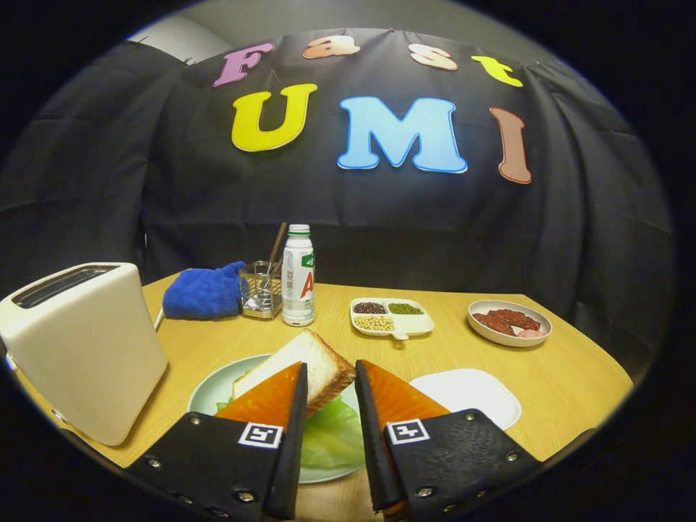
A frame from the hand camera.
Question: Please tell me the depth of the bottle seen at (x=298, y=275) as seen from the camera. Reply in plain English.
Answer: I'd estimate 0.399 metres.

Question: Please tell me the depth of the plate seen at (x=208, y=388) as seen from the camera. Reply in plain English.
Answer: I'd estimate 0.191 metres.

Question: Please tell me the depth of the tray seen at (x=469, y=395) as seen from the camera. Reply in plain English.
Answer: I'd estimate 0.208 metres.

